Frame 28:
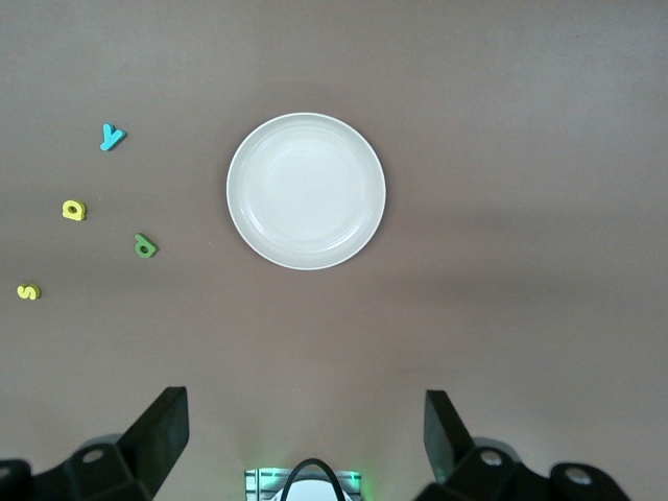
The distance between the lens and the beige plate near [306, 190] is 0.525 metres.
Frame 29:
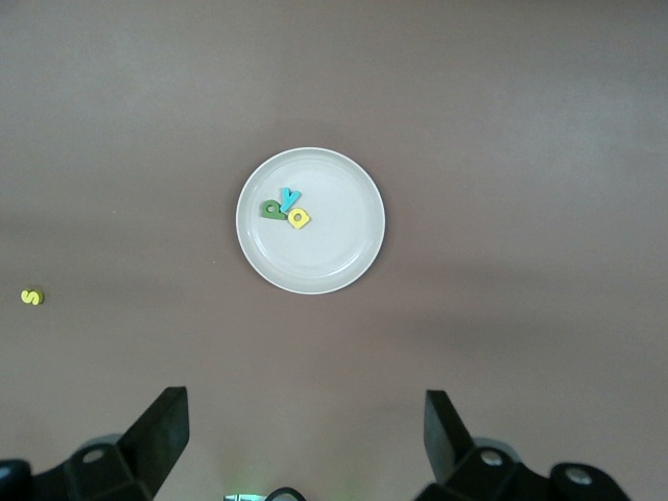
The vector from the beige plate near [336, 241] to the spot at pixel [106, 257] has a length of 0.327 metres.
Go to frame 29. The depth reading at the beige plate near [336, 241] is 0.567 metres.
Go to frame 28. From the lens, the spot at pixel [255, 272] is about 0.564 metres away.
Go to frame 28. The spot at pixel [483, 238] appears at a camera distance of 0.552 metres.
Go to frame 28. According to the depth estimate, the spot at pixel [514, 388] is 0.630 metres from the camera.
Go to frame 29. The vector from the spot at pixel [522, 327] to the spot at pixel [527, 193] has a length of 0.200 metres.
